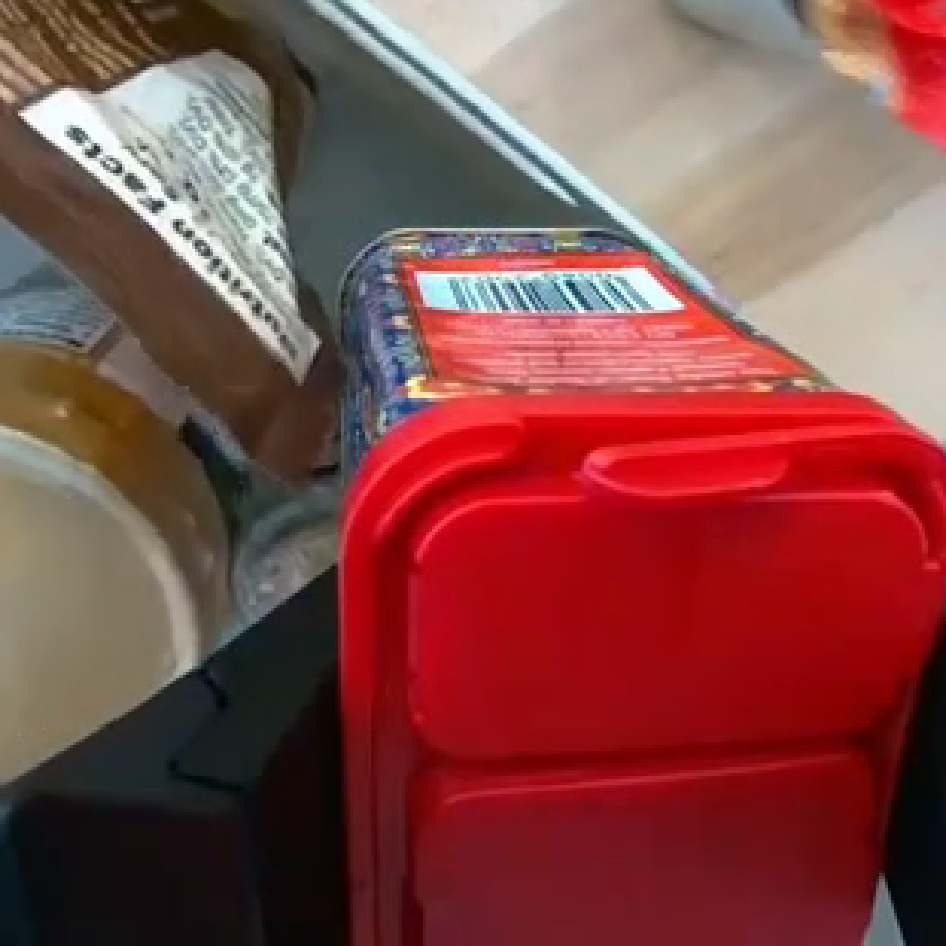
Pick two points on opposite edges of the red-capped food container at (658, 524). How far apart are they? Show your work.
Actual size ≈ 4.4 cm
Edge pixels: (342, 588), (944, 588)
Apparent size = 944 - 342 = 602 px
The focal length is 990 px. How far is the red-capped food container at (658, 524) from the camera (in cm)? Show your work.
Depth = focal length × actual size / apparent size = 990 × 4.4 / 602 = 7.2 cm
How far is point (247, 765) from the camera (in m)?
0.062
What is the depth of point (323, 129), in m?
0.203
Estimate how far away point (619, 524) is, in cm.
6.7
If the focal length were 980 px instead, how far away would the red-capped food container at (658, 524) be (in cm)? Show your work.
Depth = focal length × actual size / apparent size = 980 × 4.4 / 602 = 7.2 cm
